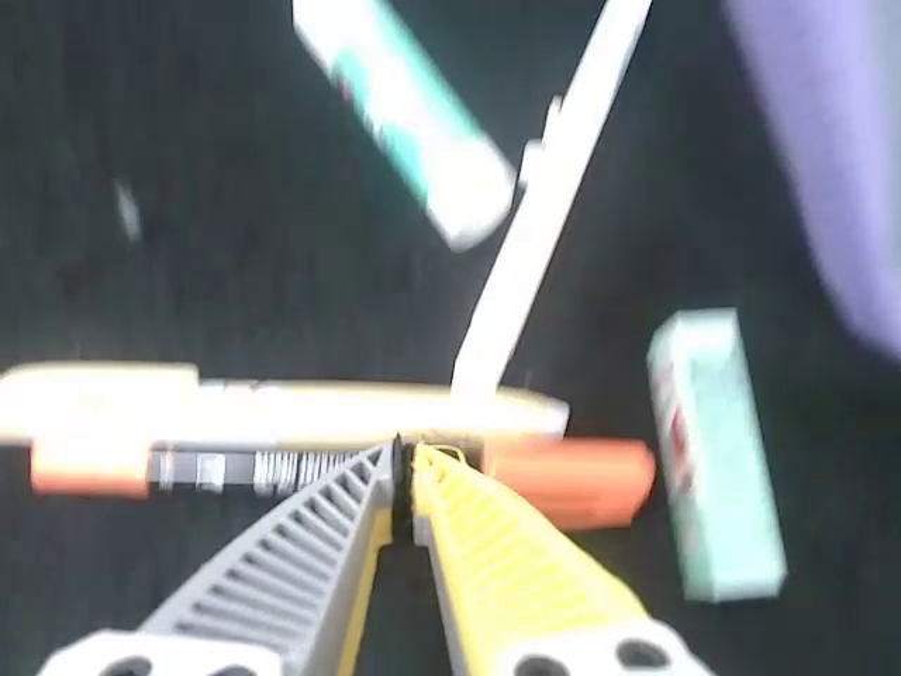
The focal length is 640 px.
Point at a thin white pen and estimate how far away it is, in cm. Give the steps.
Pixel: (542, 211)
Edge pixels: (520, 185), (571, 205)
Apparent span = sqrt((571 - 520)^2 + (205 - 185)^2) = 55 px
Physical span: about 1.5 cm
Distance from the camera = focal length * physical span / apparent span = 640 * 1.5 / 55 = 17.5 cm
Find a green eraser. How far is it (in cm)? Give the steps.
Pixel: (711, 451)
Edge pixels: (686, 311), (739, 598)
Apparent span = sqrt((739 - 686)^2 + (598 - 311)^2) = 292 px
Physical span: about 7.2 cm
Distance from the camera = focal length * physical span / apparent span = 640 * 7.2 / 292 = 15.8 cm
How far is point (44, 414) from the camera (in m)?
0.14
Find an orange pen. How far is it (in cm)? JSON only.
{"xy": [563, 472], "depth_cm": 14.7}
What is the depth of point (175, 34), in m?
0.18
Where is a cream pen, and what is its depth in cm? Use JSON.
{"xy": [283, 409], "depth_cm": 14.7}
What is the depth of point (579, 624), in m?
0.08
